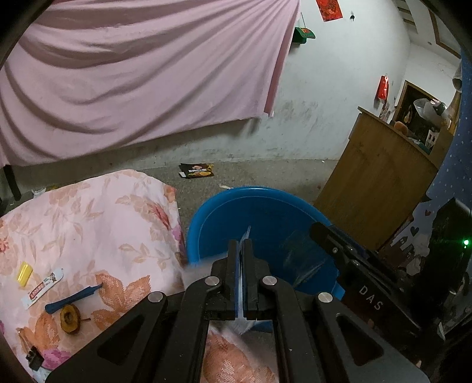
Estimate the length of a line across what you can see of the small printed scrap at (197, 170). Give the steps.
True span ~ 20.2 cm
Endpoints: (181, 170), (212, 170)
Span in pixels = 212 - 181 = 31 px
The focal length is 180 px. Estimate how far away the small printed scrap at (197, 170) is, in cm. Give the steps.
Distance = focal length * true span / span in pixels = 180 * 20.2 / 31 = 117.3 cm
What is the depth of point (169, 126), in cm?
86.2
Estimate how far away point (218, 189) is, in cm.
107.0
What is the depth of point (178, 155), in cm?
109.8
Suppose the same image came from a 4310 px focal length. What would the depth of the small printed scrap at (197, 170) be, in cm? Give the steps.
Distance = focal length * true span / span in pixels = 4310 * 20.2 / 31 = 2808.5 cm
